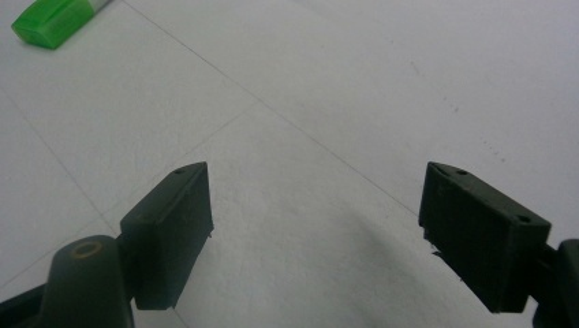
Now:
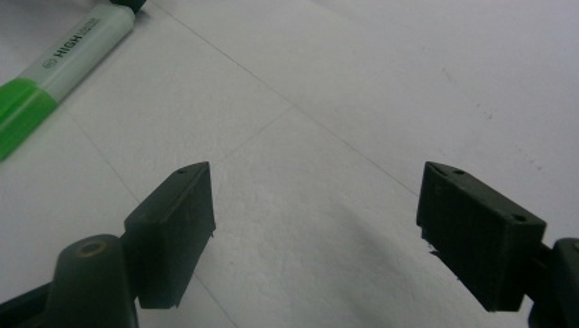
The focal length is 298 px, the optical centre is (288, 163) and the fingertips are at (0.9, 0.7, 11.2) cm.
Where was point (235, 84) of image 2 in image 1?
[199, 79]
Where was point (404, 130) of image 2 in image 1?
[371, 124]
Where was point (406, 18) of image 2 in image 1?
[376, 13]
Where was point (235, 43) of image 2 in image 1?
[201, 38]
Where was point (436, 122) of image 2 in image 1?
[403, 116]
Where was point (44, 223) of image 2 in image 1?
out of view
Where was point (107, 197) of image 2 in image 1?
[57, 198]
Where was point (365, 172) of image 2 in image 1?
[330, 168]
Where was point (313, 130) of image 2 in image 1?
[278, 125]
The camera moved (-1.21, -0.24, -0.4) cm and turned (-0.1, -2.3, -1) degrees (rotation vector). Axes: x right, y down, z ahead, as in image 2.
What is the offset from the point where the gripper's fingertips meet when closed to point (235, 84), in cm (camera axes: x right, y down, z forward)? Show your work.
In image 1: (199, 79)
Lens distortion: small
Without the rotation = (199, 79) rotated by (0.1, 2.3, 1) degrees = (213, 78)
Disparity in x = 213 - 235 = -22 px
Pixels from centre = 213 - 288 = -75 px
Depth = (focal length × move right - pixels from centre × move ahead) / disparity = (298 × (-1.21) - (-75) × (-0.4)) / (-22) = (-360.58 - 30) / (-22) = -390.58 / (-22) = 17.8 cm
Right of the camera = (x - centre x) × depth / focal length = (235 - 288) × 17.8 / 298 = -3.2 cm
Down from the camera = (y - centre y) × depth / focal length = (84 - 163) × 17.8 / 298 = -4.7 cm
Offset = (right, down, depth) - fingertips = (-3.2, -4.7, 17.8) - (0.9, 0.7, 11.2) = (-4.1, -5.4, 6.6) cm
Between the fingers? no
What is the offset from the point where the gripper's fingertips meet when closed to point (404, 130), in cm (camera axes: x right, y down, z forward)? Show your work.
In image 1: (371, 124)
Lens distortion: small
Without the rotation = (371, 124) rotated by (0.1, 2.3, 1) degrees = (385, 125)
Disparity in x = 385 - 404 = -19 px
Pixels from centre = 385 - 288 = 97 px
Depth = (focal length × move right - pixels from centre × move ahead) / disparity = (298 × (-1.21) - 97 × (-0.4)) / (-19) = (-360.58 - (-38.8)) / (-19) = -321.78 / (-19) = 16.9 cm
Right of the camera = (x - centre x) × depth / focal length = (404 - 288) × 16.9 / 298 = 6.6 cm
Down from the camera = (y - centre y) × depth / focal length = (130 - 163) × 16.9 / 298 = -1.9 cm
Offset = (right, down, depth) - fingertips = (6.6, -1.9, 16.9) - (0.9, 0.7, 11.2) = (5.7, -2.6, 5.7) cm
Between the fingers? no
